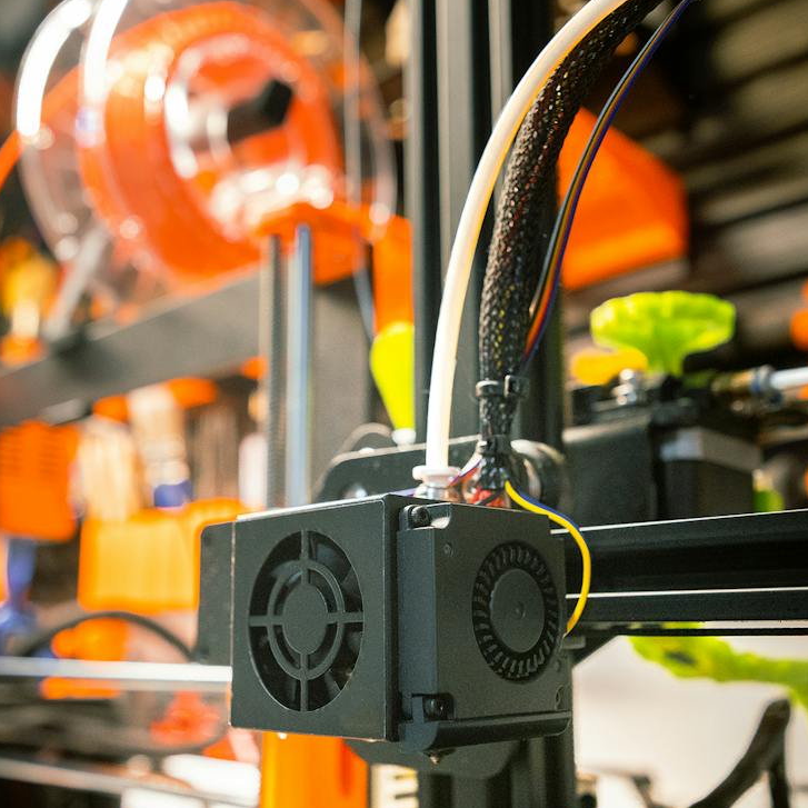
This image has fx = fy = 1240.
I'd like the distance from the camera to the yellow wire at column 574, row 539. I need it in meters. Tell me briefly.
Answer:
The yellow wire at column 574, row 539 has a depth from the camera of 0.278 m.
